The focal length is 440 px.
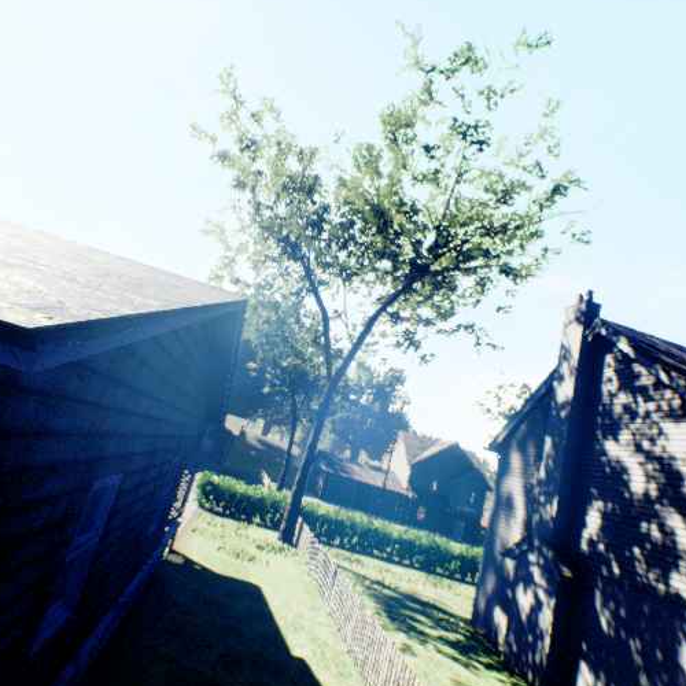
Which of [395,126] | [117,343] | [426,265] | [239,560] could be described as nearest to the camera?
[117,343]

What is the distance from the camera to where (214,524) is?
20.7 metres

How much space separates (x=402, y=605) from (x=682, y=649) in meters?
9.18

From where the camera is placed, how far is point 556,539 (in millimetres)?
14051

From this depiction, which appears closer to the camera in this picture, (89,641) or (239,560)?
(89,641)

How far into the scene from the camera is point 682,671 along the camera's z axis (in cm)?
1001

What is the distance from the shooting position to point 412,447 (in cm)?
5787

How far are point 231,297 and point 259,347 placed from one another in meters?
18.3

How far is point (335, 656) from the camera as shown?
10.5 m

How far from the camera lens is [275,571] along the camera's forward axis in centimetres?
1616

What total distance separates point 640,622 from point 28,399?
14200 millimetres

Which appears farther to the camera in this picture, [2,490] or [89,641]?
[89,641]

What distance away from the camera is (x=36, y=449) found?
2698mm

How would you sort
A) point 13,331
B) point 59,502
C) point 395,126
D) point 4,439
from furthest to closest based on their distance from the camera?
point 395,126
point 59,502
point 4,439
point 13,331

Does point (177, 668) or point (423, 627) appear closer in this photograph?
point (177, 668)

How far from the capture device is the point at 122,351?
381cm

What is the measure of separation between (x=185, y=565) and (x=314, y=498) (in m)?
39.1

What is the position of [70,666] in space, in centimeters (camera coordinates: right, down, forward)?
(-343, 406, 516)

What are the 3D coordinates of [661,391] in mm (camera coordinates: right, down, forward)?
(8686, 1362, 12806)

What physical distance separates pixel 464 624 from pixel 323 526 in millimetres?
10717

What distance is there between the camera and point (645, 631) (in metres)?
11.0

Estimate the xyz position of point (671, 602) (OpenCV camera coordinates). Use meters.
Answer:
(7.54, 6.03, 10.70)

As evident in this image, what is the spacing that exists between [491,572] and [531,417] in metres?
6.14
